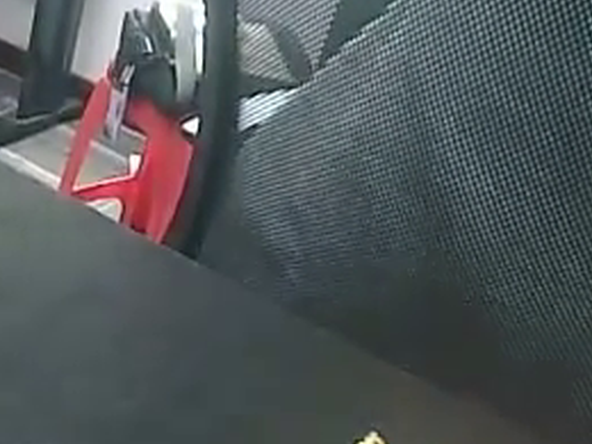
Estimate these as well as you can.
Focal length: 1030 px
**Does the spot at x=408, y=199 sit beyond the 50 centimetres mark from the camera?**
Yes

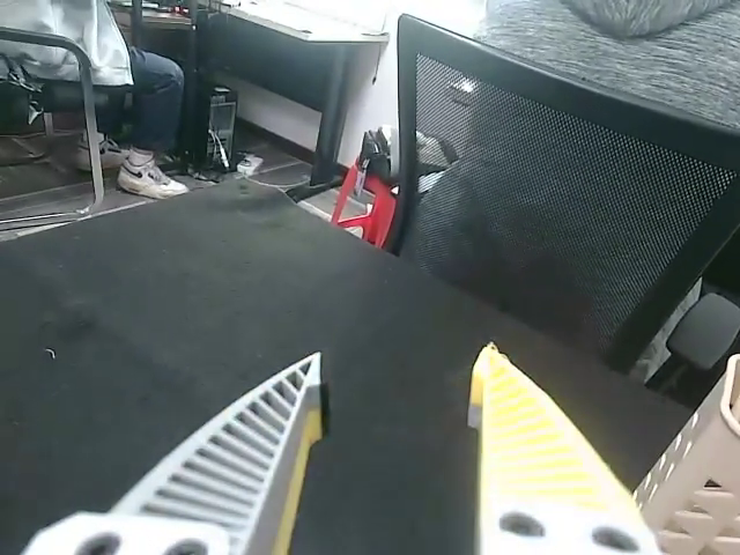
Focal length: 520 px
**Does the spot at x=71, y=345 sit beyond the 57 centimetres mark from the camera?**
No

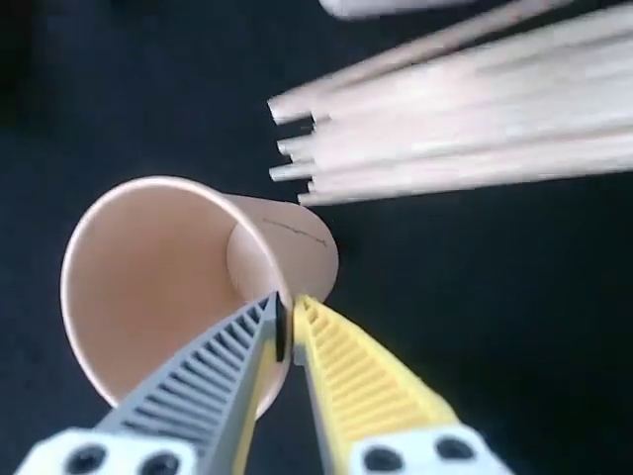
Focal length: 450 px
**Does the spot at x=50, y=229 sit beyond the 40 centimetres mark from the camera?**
No

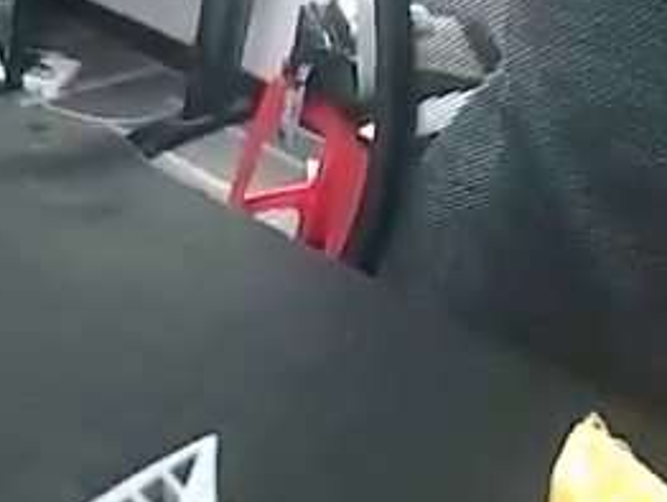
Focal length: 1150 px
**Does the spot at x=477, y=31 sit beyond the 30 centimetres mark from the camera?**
Yes

